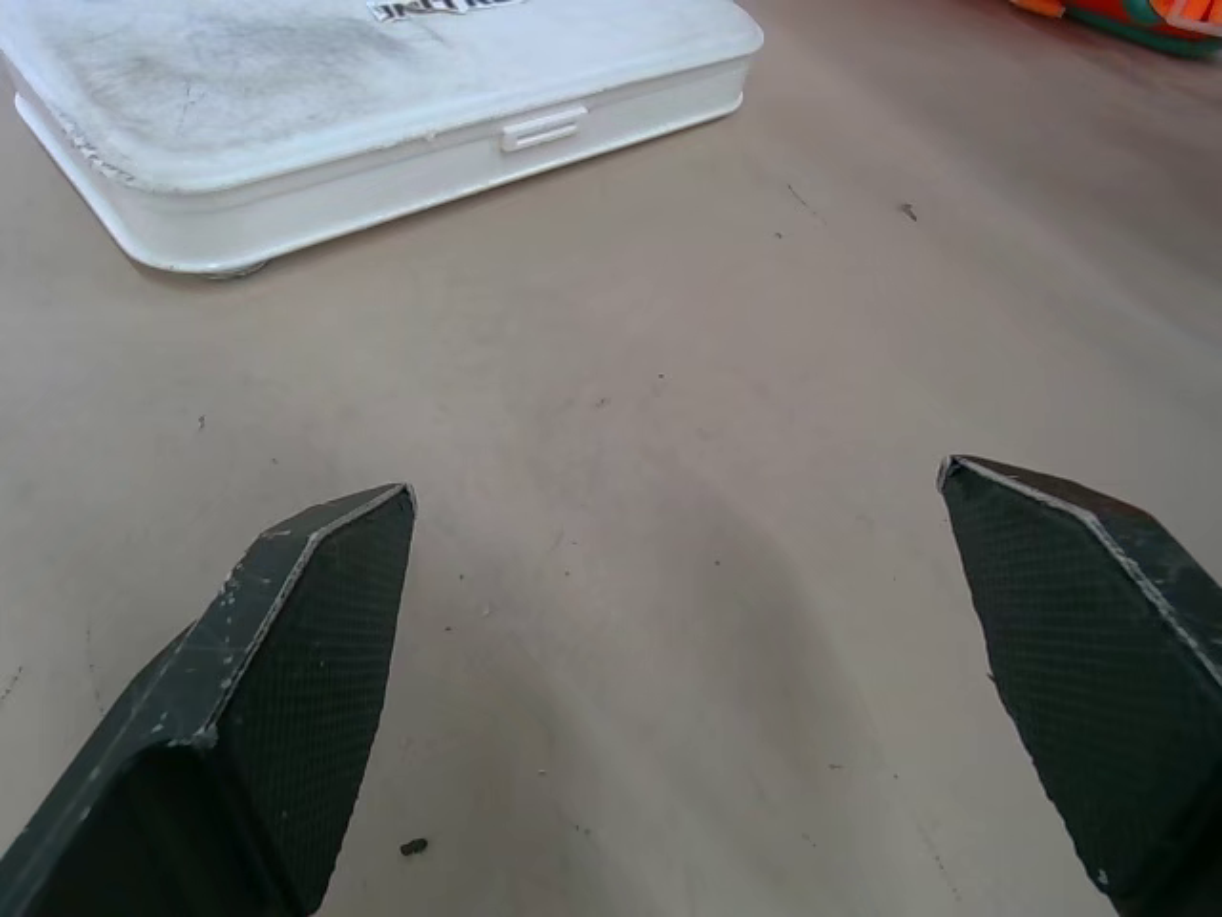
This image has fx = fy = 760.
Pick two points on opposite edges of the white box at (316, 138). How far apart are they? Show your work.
Actual span: about 15.6 cm
Endpoints: (37, 138), (653, 138)
Span in pixels = 653 - 37 = 616 px
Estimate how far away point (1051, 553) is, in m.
0.077
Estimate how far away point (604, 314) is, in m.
0.179
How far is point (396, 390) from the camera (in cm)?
15.3
